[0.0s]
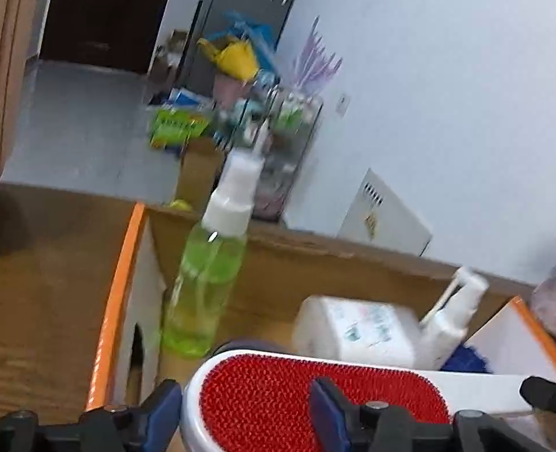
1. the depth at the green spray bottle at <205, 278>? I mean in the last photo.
22.6 cm
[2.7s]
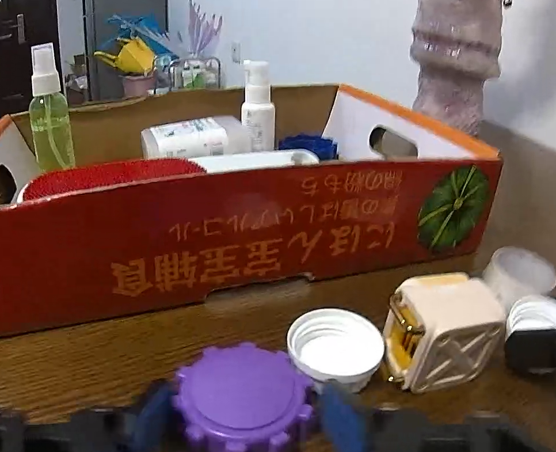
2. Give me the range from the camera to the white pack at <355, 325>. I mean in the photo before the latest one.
27.0 cm
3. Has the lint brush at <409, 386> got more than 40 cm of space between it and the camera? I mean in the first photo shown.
no
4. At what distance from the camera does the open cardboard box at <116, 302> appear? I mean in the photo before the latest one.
17.5 cm
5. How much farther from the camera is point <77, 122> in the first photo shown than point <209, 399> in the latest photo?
243.3 cm
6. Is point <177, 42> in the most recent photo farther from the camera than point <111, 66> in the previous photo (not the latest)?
no
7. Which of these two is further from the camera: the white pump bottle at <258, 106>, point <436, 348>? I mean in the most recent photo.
the white pump bottle at <258, 106>
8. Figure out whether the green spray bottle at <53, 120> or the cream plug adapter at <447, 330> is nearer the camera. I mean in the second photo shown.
the cream plug adapter
